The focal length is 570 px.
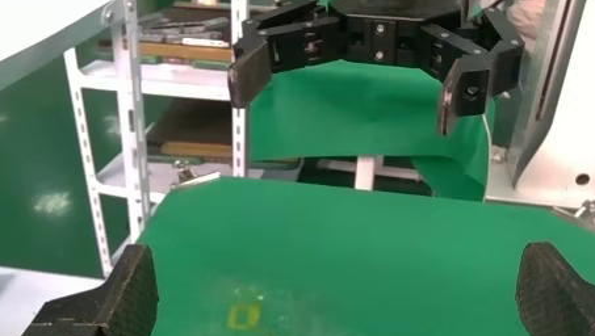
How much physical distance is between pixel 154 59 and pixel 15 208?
1.025 m

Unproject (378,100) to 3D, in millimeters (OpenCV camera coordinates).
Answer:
(195, -160, 1399)

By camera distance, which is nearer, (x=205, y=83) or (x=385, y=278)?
(x=385, y=278)

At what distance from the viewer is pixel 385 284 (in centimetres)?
65.1

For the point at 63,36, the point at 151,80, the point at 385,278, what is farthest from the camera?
the point at 151,80

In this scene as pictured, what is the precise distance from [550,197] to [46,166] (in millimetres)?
2055

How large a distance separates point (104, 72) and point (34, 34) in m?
1.137

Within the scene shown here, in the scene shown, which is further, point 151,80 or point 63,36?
point 151,80

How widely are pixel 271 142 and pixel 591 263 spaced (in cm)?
88.8

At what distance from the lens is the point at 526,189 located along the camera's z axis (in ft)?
6.646

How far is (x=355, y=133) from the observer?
4.728 feet

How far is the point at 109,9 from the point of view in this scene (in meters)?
0.580

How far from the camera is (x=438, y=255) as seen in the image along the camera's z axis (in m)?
0.711

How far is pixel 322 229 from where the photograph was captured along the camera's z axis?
2.447 feet

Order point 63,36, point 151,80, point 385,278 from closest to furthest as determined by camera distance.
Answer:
point 63,36
point 385,278
point 151,80

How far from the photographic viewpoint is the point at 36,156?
8.452 ft

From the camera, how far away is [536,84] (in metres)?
1.876

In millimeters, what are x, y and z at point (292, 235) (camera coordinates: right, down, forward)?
(-7, 88, 729)

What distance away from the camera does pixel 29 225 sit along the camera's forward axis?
6.946 feet

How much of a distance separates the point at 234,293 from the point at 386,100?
0.879 metres

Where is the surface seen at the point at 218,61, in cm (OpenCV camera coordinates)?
(-21.7, -29.0, 160.4)

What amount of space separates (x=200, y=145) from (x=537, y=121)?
110.3 centimetres
